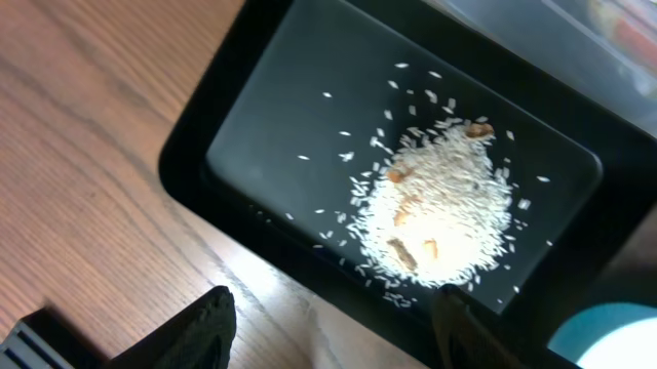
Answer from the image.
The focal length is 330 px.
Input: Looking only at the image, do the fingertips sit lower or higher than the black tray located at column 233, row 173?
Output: Lower.
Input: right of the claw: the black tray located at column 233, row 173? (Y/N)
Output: N.
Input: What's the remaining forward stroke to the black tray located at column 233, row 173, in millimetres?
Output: 162 millimetres.
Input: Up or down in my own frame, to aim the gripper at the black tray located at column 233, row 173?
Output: Down.
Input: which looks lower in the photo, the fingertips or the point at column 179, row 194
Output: The fingertips.
